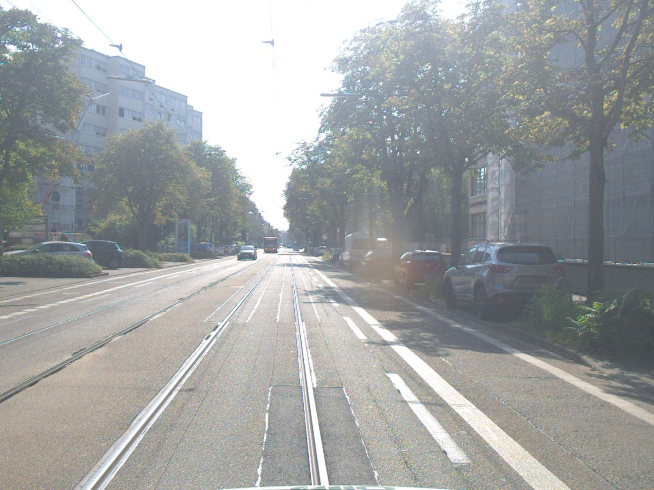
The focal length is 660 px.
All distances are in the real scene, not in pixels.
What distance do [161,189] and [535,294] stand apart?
146 feet

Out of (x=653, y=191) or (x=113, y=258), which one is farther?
(x=113, y=258)

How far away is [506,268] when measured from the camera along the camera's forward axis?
14279 mm

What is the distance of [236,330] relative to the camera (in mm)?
11441

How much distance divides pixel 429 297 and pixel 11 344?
508 inches

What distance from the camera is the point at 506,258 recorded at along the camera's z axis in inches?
564

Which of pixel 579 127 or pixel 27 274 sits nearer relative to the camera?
pixel 579 127

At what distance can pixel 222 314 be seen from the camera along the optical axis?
13995mm

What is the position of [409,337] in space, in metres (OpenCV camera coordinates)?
(1.39, 1.49, 11.21)

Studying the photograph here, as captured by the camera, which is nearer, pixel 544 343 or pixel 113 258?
pixel 544 343

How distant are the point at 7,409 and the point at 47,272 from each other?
23126 millimetres

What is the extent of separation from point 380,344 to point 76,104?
78.8 ft

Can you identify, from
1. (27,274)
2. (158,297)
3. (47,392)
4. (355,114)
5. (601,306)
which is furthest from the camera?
(355,114)

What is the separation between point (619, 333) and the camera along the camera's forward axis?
9.74m

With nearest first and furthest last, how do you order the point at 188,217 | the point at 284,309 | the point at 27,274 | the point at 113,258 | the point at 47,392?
the point at 47,392 < the point at 284,309 < the point at 27,274 < the point at 113,258 < the point at 188,217

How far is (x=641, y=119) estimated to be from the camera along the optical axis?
12983 mm

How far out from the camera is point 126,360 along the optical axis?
27.5ft

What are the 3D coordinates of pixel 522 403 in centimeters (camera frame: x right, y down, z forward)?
(197, 152, 672)

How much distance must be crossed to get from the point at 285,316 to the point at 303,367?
5.46 m

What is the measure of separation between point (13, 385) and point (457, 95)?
50.7ft

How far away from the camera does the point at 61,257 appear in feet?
91.7

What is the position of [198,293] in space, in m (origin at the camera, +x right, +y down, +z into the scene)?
(-3.80, 1.38, 19.47)

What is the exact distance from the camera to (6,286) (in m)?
22.2
